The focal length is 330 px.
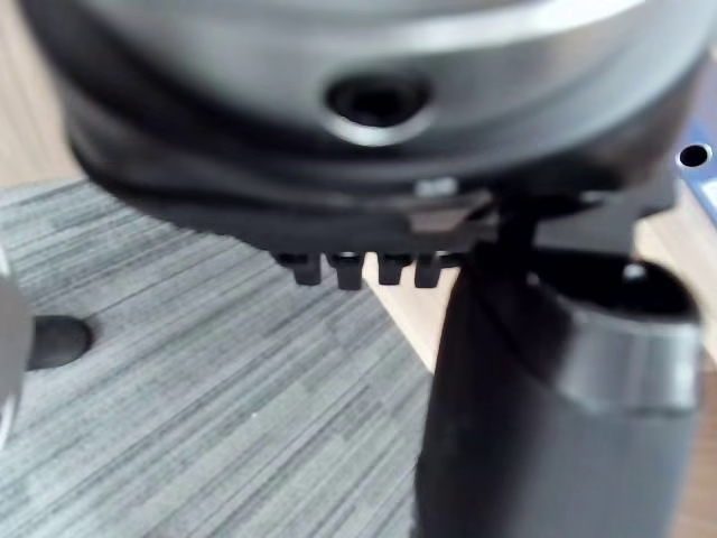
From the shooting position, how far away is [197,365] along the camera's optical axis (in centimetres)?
49.0

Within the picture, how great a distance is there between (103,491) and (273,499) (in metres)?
0.212

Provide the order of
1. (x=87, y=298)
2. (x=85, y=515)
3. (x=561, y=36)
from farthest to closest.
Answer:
(x=87, y=298) > (x=85, y=515) > (x=561, y=36)

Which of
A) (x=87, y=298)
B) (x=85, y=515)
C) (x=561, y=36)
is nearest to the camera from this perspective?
(x=561, y=36)

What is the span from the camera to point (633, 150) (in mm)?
47

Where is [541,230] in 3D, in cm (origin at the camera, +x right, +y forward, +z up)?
(2.6, 5.2, 0.9)

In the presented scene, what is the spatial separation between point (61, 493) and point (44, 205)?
0.379m

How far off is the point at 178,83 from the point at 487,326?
0.056 meters

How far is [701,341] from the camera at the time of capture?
40 mm

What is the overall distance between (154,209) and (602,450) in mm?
79

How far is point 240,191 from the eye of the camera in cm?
5.2

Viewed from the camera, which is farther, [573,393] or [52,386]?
[52,386]

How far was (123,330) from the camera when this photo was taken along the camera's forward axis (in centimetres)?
46.5

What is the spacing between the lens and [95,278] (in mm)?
466

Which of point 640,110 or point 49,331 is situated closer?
point 640,110

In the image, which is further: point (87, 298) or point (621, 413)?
point (87, 298)

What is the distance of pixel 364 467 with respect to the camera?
0.551 meters

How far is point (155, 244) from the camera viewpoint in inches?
20.00

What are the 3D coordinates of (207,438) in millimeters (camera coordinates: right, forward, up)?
(-232, 473, -209)

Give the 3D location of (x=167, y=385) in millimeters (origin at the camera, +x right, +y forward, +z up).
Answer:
(-287, 469, -133)

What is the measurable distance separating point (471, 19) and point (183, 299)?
0.553 meters

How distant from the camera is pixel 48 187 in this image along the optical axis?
0.470 m

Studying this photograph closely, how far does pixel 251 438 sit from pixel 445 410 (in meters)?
0.512
